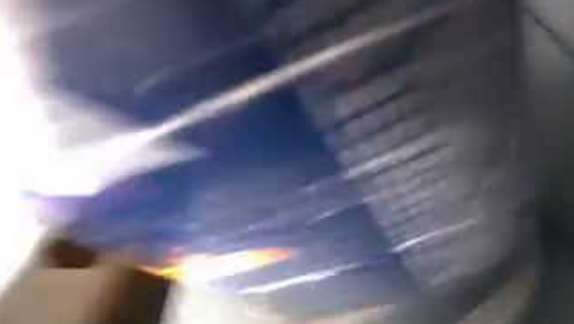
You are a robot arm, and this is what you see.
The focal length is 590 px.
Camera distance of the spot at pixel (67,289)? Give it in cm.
8.4cm
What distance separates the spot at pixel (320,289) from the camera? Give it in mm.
85mm
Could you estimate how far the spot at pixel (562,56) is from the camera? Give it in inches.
6.3in
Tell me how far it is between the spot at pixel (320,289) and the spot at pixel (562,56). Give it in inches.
4.6in
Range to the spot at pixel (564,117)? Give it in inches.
6.1in
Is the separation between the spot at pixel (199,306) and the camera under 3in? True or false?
false
